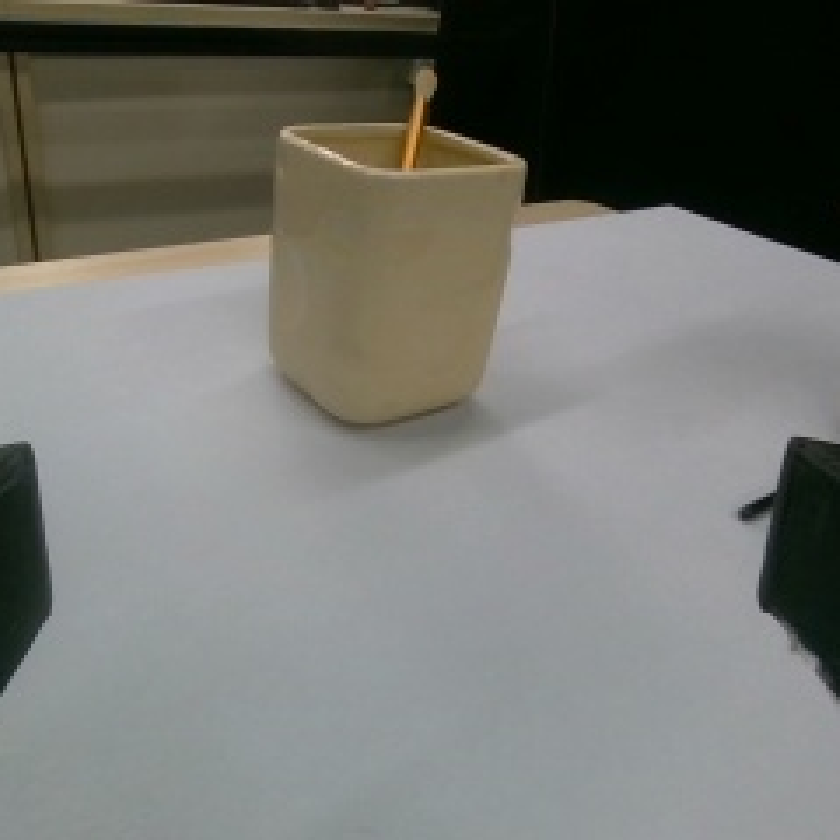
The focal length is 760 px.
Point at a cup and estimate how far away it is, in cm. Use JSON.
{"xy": [386, 232], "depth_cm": 27.3}
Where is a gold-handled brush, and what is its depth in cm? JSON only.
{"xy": [425, 82], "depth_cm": 33.7}
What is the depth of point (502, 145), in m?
1.49
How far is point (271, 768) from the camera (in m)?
0.19
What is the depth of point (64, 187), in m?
1.44
